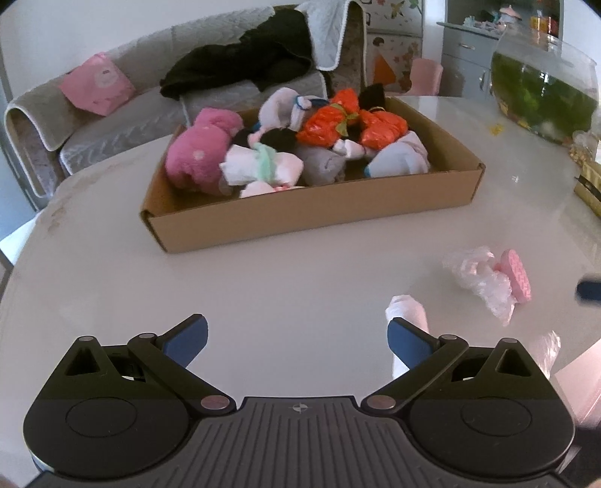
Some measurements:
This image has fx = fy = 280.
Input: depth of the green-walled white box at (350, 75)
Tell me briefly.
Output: I can't find the green-walled white box in this picture.
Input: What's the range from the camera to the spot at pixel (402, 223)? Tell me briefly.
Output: Close to 254mm.
